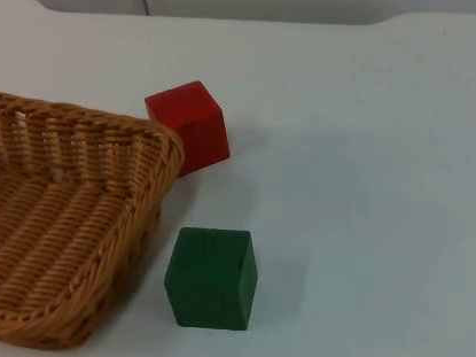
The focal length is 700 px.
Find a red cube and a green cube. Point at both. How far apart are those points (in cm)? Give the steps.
Red cube: at (187, 124), depth ≈ 54.6 cm
Green cube: at (212, 278), depth ≈ 44.4 cm
Gap in the image plane ≈ 12.4 cm
Depth gap = 54.6 - 44.4 = 10.2 cm
Distance = √(gap in the image plane² + depth gap²) = √(12.4² + 10.2²) = 16.1 cm
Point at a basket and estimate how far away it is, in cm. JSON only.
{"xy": [124, 154], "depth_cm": 53.2}
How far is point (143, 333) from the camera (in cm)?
47.9
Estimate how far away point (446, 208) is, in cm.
54.2
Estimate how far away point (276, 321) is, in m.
0.480
